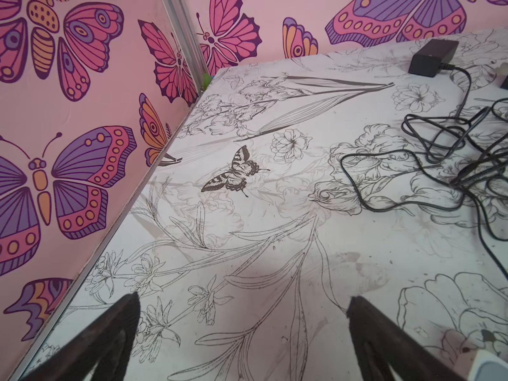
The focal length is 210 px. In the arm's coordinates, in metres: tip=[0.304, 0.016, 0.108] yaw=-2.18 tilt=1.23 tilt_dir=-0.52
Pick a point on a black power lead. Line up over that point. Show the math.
Black power lead: pixel (486, 170)
Going straight down, the gripper lands at: (270, 349)
Offset right in the picture ≈ 0.216 m
Offset up in the picture ≈ 0.117 m
Picture right, in the arm's axes = (cos(yaw), sin(yaw)) = (cos(-2.18), sin(-2.18)) = (-0.572, -0.820)
Picture up, in the arm's axes = (-sin(yaw), cos(yaw)) = (0.820, -0.572)
Move = offset right × picture right + offset up × picture up = 0.216 × (-0.572, -0.820) + 0.117 × (0.820, -0.572) = (-0.028, -0.244) m
New position = tip + move = (0.304, 0.016) + (-0.028, -0.244) = (0.276, -0.228) m
Length of the move = √((-0.028)² + (-0.244)²) = 0.246 m
Lined up already (within 0.02 m)? 0.246 ≥ 0.02, so no
